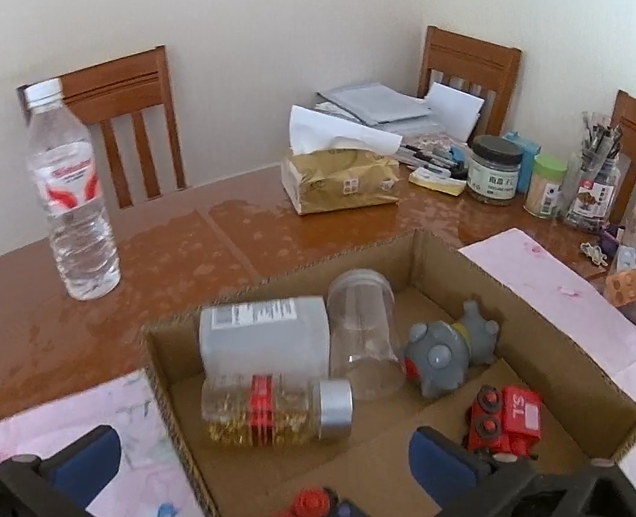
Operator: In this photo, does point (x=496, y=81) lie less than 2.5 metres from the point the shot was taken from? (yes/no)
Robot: Yes
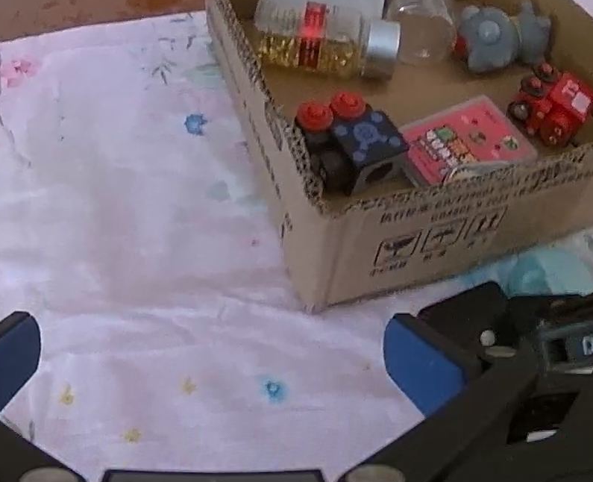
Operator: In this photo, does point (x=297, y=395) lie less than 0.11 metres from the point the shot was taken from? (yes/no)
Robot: No
